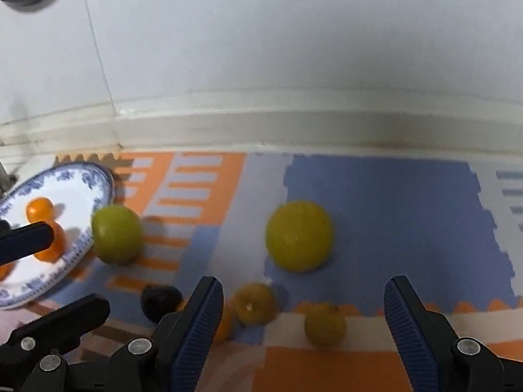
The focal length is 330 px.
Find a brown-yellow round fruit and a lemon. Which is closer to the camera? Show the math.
Brown-yellow round fruit: at (252, 304), depth ≈ 19.0 cm
Lemon: at (299, 230), depth ≈ 21.2 cm
Depths: 19.0 < 21.2
Closer: brown-yellow round fruit
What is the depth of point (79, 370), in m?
0.063
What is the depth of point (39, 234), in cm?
14.7
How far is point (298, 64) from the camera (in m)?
0.322
